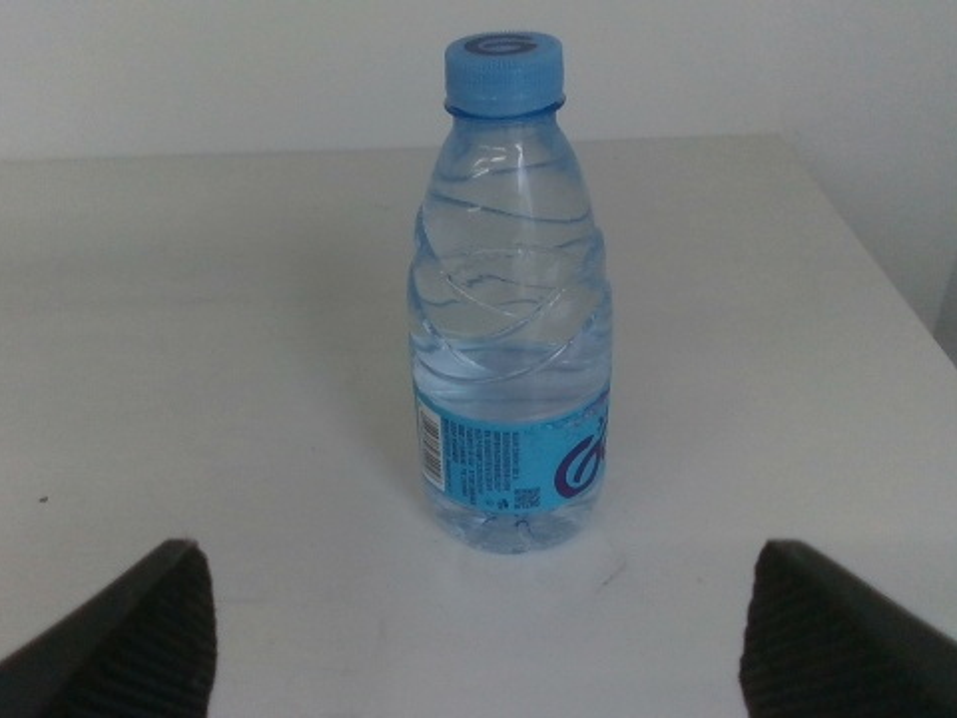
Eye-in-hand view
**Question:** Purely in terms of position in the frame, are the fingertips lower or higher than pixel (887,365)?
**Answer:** Lower

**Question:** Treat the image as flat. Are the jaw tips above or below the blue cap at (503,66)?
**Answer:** Below

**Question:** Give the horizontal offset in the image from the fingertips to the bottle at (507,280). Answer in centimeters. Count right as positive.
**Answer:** 1.3

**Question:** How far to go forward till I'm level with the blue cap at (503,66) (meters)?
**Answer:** 0.136

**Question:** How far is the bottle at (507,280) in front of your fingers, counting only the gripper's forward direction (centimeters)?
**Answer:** 14.2

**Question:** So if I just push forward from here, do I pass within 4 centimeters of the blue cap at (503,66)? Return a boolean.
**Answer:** False

